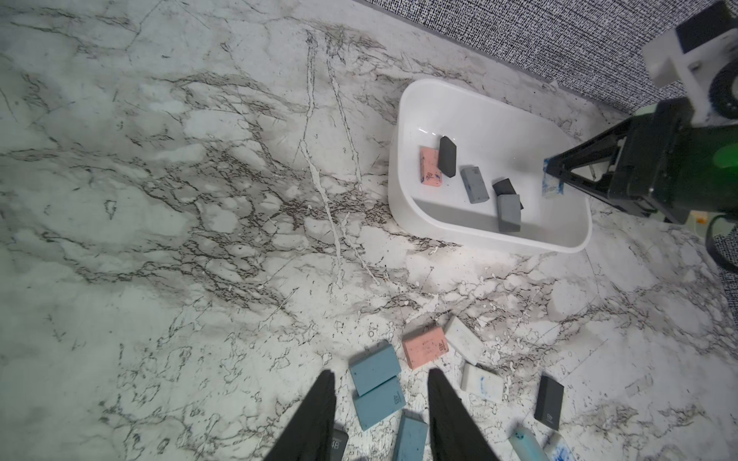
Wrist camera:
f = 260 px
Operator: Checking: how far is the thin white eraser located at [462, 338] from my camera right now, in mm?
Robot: It's 266 mm away.
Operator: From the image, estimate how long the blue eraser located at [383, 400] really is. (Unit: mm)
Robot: Estimated 43 mm.
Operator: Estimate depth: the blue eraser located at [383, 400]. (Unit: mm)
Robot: Close to 228 mm.
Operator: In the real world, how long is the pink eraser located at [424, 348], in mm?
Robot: close to 44 mm
